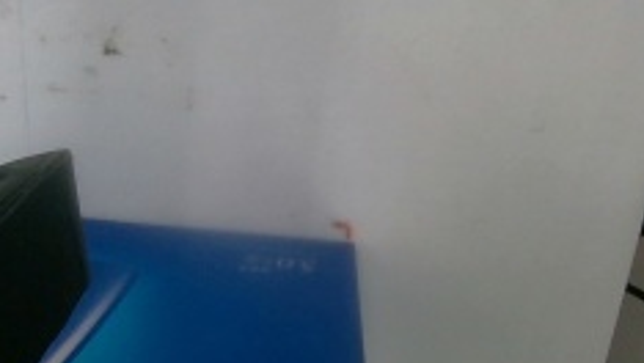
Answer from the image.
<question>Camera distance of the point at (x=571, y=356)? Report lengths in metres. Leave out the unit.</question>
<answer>0.313</answer>
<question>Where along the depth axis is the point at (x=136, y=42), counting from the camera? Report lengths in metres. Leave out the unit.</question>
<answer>0.259</answer>
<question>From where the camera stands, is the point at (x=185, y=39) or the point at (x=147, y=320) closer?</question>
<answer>point at (x=147, y=320)</answer>
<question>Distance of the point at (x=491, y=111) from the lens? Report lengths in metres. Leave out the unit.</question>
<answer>0.269</answer>
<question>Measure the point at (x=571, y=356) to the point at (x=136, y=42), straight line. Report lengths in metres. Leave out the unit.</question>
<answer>0.265</answer>
